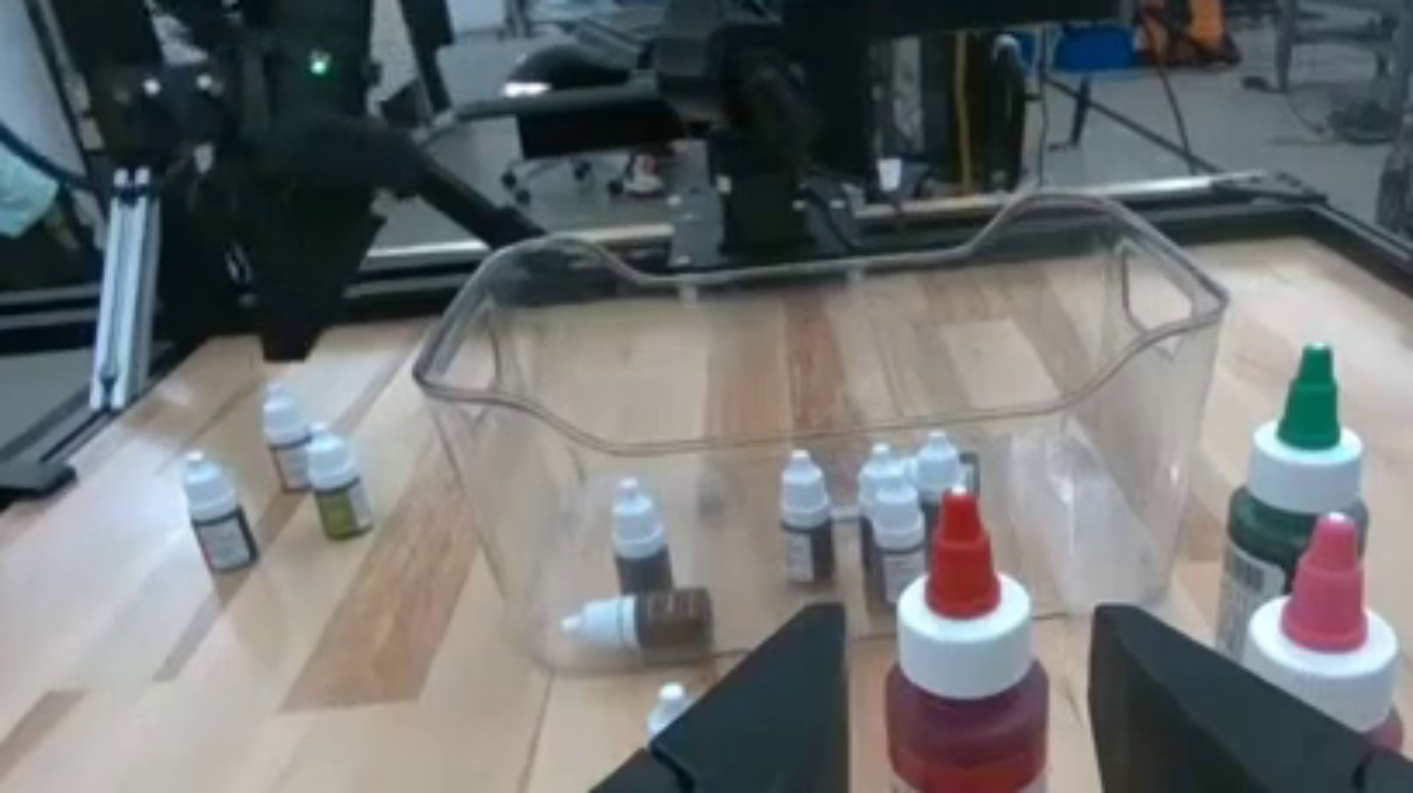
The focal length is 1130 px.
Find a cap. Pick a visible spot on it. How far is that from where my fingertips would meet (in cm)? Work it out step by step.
Where the fingertips would meet: pixel (970, 642), depth ≈ 10.9 cm
Cap: pixel (964, 569), depth ≈ 22.2 cm
Ahead = object depth - fingertip depth = 22.2 - 10.9 = 11.3 cm
Right of the fingertips ≈ 1.0 cm
Down from the fingertips ≈ 0.5 cm
Distance = sqrt(ahead^2 + right^2 + down^2) = sqrt(11.3^2 + 1.0^2 + 0.5^2) = 11.4 cm
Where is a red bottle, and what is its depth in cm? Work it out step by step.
Location: (971, 687)
Opposite edges: (888, 739), (1044, 739)
Apparent size = 1044 - 888 = 156 px
Physical size ≈ 3.2 cm
Distance from the camera = focal length * physical size / apparent size = 1130 * 3.2 / 156 = 23.2 cm
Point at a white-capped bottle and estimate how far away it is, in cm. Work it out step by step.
Location: (209, 486)
Opposite edges: (198, 455), (237, 570)
Apparent size = sqrt((237 - 198)^2 + (570 - 455)^2) = 121 px
Physical size ≈ 4.9 cm
Distance from the camera = focal length * physical size / apparent size = 1130 * 4.9 / 121 = 45.8 cm
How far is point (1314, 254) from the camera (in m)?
0.719
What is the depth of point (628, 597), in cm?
34.6
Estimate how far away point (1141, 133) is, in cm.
304.9
